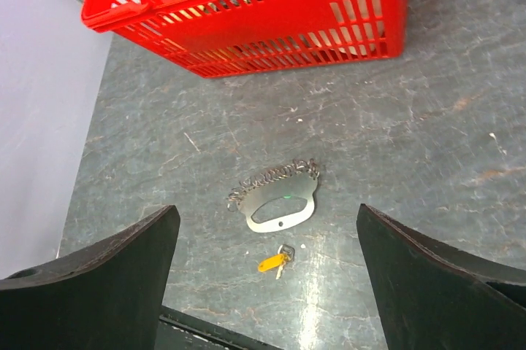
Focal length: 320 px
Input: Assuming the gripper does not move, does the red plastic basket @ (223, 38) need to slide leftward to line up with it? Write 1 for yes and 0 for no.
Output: 0
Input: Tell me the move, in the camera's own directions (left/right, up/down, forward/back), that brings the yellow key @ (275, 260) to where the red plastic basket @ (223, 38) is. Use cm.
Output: left by 7.6 cm, then up by 32.9 cm, then back by 2.1 cm
